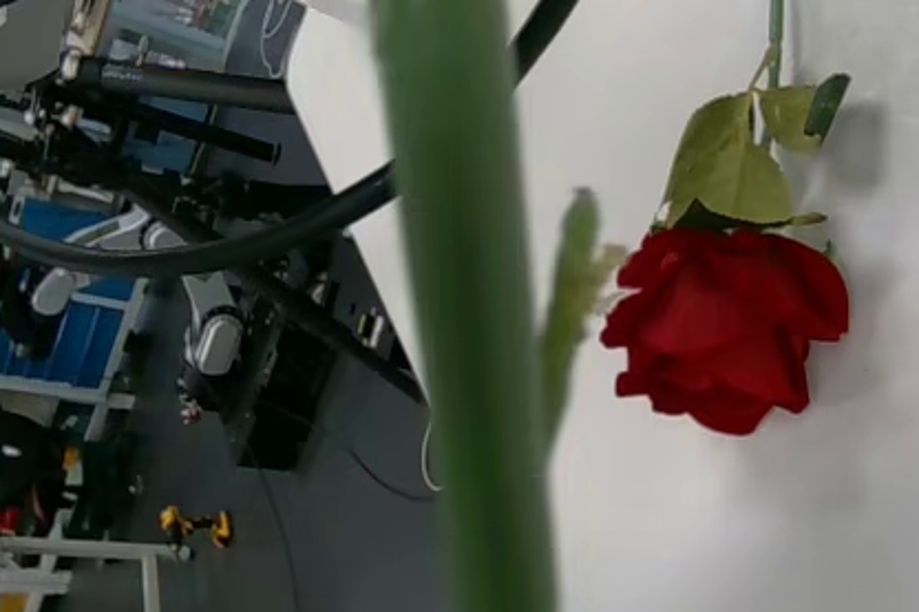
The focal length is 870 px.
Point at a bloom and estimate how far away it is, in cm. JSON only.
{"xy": [721, 332], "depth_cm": 28.1}
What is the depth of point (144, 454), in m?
4.269
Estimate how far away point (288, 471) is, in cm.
266.3
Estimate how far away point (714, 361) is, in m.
0.283
